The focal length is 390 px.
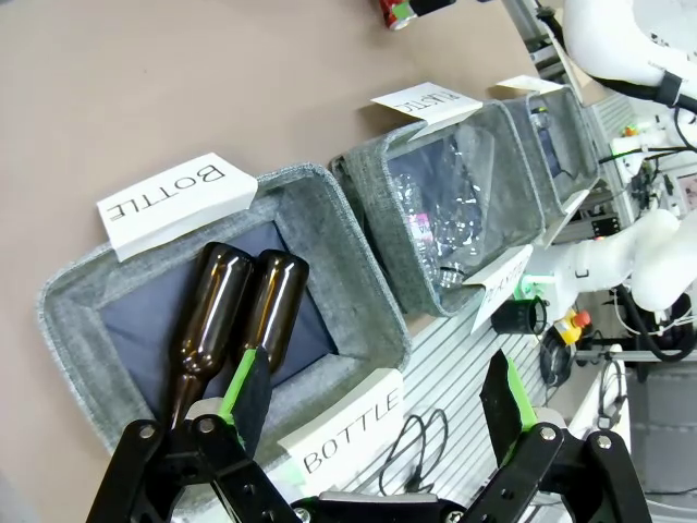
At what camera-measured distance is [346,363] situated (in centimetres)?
42.7

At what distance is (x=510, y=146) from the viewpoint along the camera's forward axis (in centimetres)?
54.5

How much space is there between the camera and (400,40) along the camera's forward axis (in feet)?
1.82

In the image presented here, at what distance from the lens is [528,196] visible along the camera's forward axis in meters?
0.56

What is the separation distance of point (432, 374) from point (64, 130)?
26.42 inches

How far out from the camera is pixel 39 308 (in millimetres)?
220

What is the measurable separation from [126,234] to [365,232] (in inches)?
10.56

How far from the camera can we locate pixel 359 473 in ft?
1.93

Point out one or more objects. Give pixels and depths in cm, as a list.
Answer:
- perforated mounting plate (457, 369): 74.1 cm
- red emergency-stop button (574, 321): 90.9 cm

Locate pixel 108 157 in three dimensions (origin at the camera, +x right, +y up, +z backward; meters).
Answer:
(-0.239, 0.120, -0.314)

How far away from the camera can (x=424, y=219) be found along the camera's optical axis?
524 mm

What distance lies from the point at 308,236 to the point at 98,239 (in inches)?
8.42

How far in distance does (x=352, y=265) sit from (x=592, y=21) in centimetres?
37.9

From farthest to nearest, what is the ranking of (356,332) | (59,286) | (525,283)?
(525,283) → (356,332) → (59,286)

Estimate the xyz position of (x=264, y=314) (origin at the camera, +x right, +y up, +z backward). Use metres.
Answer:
(-0.086, -0.031, -0.358)

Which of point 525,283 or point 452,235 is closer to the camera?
point 452,235

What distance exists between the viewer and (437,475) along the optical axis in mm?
689
